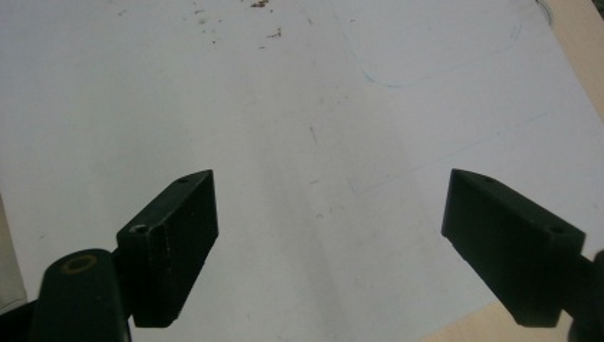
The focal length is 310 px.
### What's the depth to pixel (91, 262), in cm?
6.4 centimeters

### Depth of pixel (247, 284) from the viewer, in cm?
23.3 centimeters

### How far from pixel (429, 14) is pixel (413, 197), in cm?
17.6 centimeters

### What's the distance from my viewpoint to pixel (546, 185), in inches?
10.7 inches

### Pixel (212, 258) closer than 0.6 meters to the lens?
Yes

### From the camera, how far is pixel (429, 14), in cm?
29.3 centimeters

